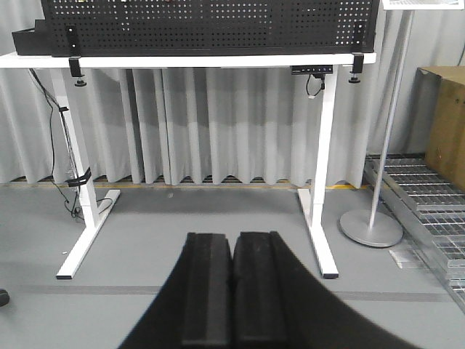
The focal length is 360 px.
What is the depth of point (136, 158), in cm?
201.8
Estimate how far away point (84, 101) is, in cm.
193.2
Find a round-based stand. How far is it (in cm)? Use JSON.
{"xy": [370, 227], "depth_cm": 166.4}
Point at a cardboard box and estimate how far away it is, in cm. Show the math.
Location: (445, 123)
Edges: (442, 66), (442, 175)
Size in the image = 175 - 66 = 109 px
Actual size ≈ 56.0 cm
Depth = focal length · actual size / size in the image = 360 · 56.0 / 109 = 185.0 cm
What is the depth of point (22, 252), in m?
1.593
